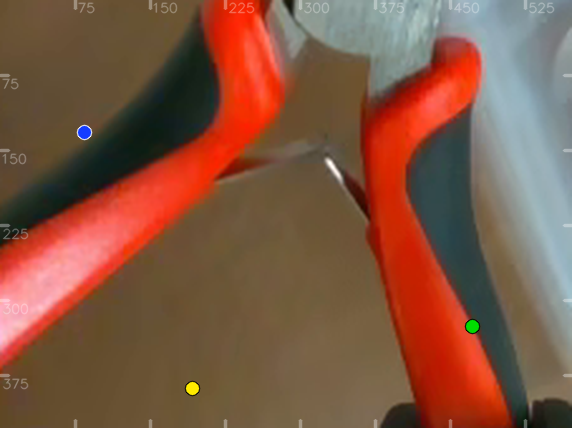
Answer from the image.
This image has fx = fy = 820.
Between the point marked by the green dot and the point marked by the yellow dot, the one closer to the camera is the point marked by the green dot.
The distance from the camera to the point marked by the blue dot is 40cm.
